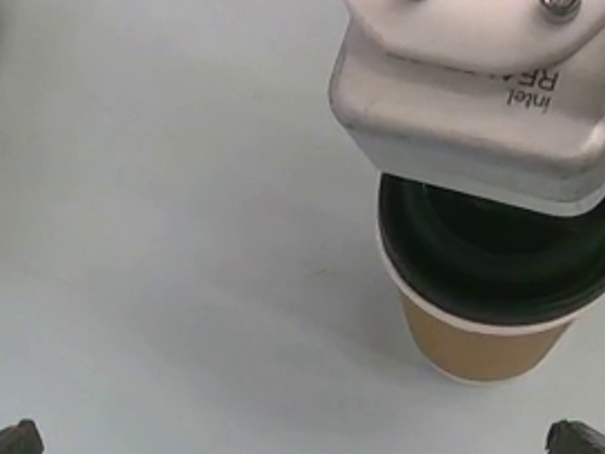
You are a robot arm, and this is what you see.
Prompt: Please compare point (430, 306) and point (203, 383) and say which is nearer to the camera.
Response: point (430, 306)

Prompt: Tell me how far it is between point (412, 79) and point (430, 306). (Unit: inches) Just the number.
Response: 4.5

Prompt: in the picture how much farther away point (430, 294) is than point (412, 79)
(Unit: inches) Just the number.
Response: 3.7

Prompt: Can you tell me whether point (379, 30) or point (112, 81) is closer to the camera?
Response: point (379, 30)

